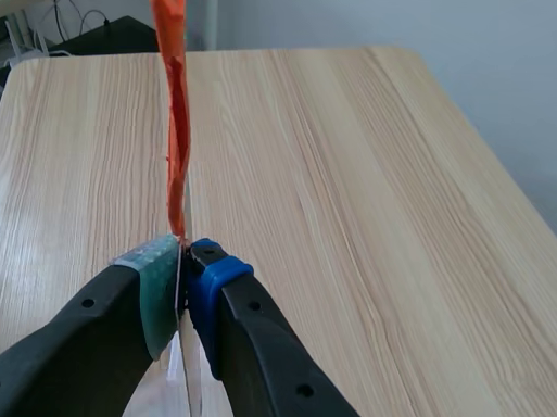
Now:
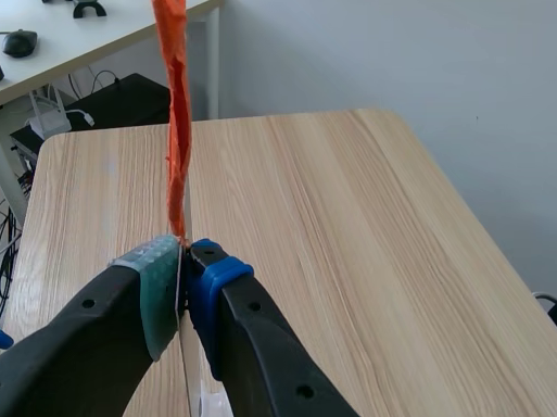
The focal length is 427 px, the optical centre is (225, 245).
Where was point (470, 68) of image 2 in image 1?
[498, 6]
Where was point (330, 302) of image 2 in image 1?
[334, 249]
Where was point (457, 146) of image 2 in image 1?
[475, 98]
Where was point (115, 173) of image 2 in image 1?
[93, 102]
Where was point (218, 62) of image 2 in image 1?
[217, 4]
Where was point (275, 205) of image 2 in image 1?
[274, 142]
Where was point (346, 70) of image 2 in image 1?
[358, 11]
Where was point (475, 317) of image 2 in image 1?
[500, 271]
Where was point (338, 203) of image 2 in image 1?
[346, 143]
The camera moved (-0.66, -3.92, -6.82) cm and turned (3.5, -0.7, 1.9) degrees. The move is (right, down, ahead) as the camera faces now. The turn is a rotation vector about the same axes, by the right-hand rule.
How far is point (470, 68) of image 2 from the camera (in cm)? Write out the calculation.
Match in image 1: (498, 6)
Lens distortion: too large to triangulate
Depth by eye ≈ 78.2 cm
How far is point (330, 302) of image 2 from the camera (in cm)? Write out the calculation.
Match in image 1: (334, 249)
Lens distortion: small
Corrected for the turn = (334, 249) rotated by (-3.5, 0.7, -1.9) degrees = (340, 271)
Disparity in y = 271 - 302 = -31 px
Pixels from centre = 271 - 245 = 26 px
Depth = (focal length × move down - pixels from centre × move ahead) / disparity = (427 × (-3.92) - 26 × (-6.82)) / (-31) = (-1673.84 - (-177.32)) / (-31) = -1496.52 / (-31) = 48.3 cm
